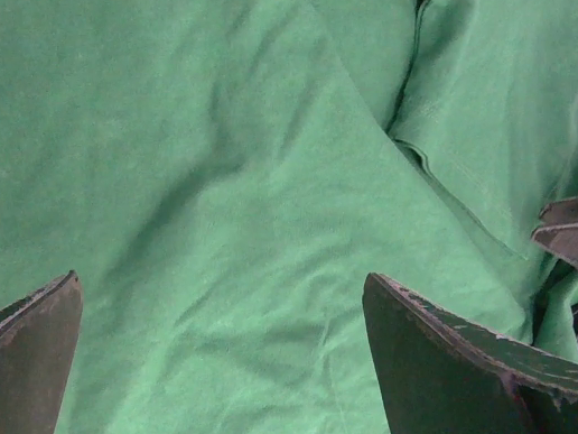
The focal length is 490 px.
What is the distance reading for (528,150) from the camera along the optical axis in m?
0.368

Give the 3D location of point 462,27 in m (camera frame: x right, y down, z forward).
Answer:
(0.096, -0.106, 0.287)

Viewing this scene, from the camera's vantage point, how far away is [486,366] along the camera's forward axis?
0.085 meters

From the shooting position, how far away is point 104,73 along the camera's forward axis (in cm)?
17.7

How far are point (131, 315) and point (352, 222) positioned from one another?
0.130 meters

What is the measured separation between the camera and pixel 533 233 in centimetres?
35.2

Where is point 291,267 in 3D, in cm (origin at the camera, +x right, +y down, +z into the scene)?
(0.1, 2.6, 25.1)

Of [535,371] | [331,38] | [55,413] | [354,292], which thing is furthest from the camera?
[354,292]

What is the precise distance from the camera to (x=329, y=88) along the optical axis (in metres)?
0.244

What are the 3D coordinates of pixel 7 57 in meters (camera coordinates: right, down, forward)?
(-0.096, -0.055, 0.156)

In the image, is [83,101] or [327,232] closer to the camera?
[83,101]

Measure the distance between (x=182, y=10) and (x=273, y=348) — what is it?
6.53 inches

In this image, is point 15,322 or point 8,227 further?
point 8,227

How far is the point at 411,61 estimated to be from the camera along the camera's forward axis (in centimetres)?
27.9

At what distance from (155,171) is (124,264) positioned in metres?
0.041

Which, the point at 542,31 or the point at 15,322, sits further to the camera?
the point at 542,31

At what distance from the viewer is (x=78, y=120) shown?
0.174 meters

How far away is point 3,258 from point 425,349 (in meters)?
0.146

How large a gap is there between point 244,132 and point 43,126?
8.7 centimetres

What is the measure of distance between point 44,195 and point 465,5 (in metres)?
0.250

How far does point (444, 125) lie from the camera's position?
303mm

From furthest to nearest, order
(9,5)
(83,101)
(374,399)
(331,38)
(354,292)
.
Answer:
(374,399) → (354,292) → (331,38) → (83,101) → (9,5)

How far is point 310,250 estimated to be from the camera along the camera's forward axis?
25.7 centimetres
